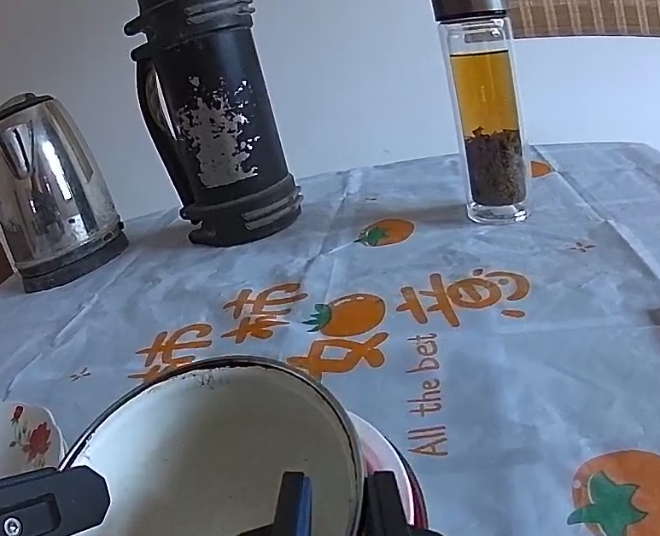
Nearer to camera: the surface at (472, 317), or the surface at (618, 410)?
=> the surface at (618, 410)
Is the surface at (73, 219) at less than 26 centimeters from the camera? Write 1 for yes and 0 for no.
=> 0
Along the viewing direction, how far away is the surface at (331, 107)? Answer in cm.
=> about 175.7 centimeters
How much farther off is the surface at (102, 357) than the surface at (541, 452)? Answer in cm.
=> about 17.7 centimeters
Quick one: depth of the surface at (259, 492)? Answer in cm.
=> about 14.3 centimeters
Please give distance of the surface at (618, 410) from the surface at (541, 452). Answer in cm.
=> about 4.9 centimeters
